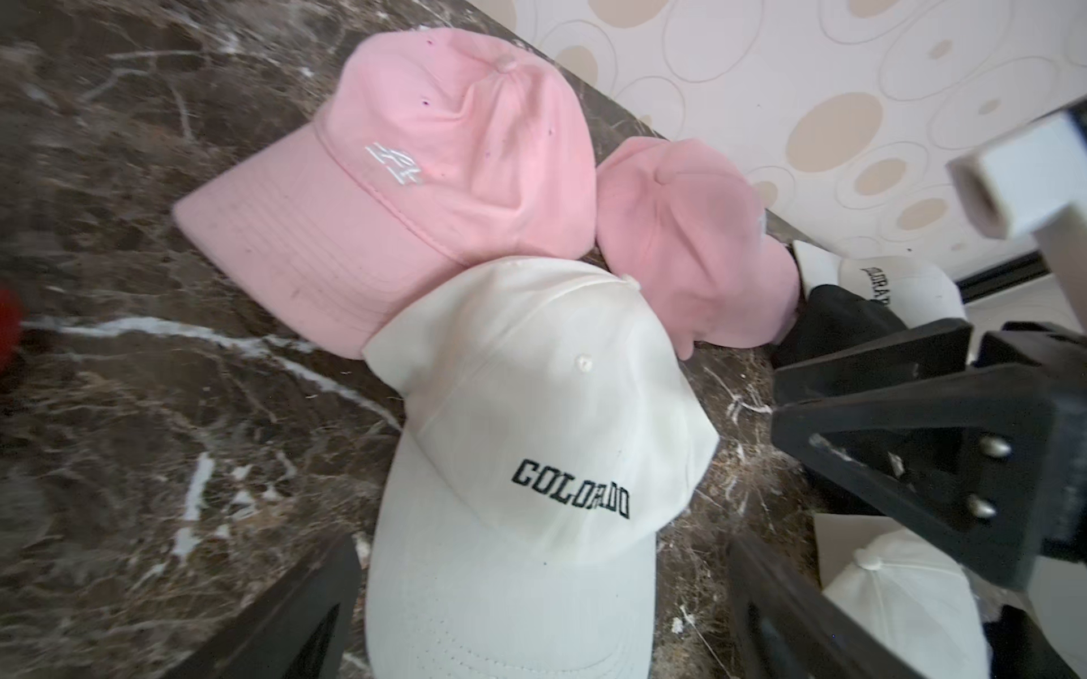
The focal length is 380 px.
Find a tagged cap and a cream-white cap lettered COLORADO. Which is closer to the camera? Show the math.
Tagged cap: pixel (436, 173), depth ≈ 23.1 cm
Cream-white cap lettered COLORADO: pixel (556, 448), depth ≈ 18.1 cm
Comparison: 18.1 < 23.1
Closer: cream-white cap lettered COLORADO
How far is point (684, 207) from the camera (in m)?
0.304
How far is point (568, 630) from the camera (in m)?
0.197
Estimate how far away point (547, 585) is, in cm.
19.6
